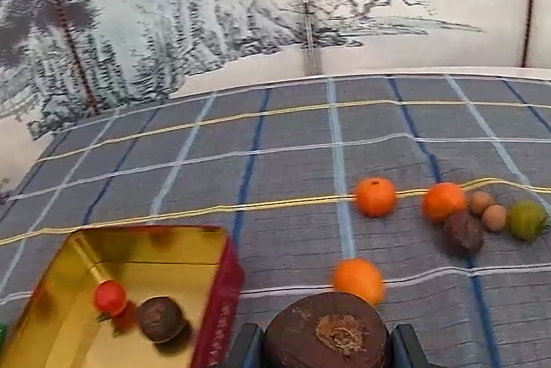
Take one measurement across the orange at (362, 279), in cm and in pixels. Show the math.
True span: about 3.9 cm
Endpoints: (335, 269), (384, 288)
Span in the image = sqrt((384 - 335)^2 + (288 - 269)^2) = 53 px
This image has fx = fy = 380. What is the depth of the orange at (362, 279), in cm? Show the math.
Depth = focal length * true span / span in the image = 380 * 3.9 / 53 = 28.0 cm
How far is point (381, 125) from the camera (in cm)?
48.8
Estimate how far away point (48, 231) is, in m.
0.394
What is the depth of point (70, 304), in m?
0.304
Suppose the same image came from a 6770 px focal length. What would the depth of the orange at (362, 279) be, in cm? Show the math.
Depth = focal length * true span / span in the image = 6770 * 3.9 / 53 = 498.2 cm
